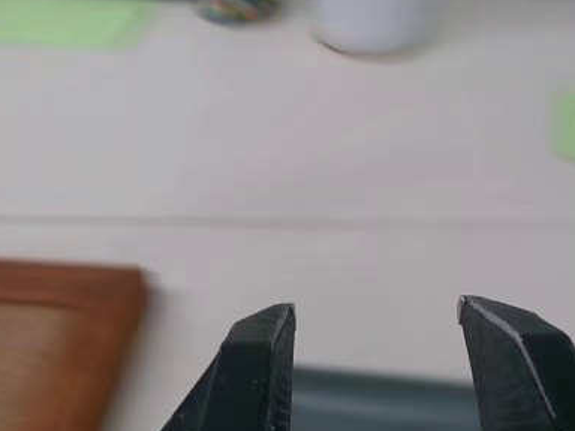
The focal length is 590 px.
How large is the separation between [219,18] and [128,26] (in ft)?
0.202

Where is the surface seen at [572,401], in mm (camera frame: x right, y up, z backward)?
(32, -21, -63)

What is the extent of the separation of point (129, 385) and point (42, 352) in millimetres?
27

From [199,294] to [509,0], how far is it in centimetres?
38.4

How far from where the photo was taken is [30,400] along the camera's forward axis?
16.0 cm

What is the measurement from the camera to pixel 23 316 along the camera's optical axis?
186mm

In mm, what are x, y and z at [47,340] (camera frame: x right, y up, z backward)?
(-72, -38, -178)

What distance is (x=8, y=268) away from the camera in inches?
7.93

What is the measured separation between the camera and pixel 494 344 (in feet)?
0.268

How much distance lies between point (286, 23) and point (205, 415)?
38.3cm

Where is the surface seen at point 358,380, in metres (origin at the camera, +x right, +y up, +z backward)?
(0.021, -0.048, -0.165)

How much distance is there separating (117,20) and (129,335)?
299 millimetres

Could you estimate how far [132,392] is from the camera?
0.175 meters

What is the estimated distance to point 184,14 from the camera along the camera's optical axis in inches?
16.86

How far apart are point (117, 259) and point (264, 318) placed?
0.475ft

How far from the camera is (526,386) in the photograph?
0.069 m

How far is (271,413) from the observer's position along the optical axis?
68 millimetres

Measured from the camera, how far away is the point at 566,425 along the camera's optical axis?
60 mm
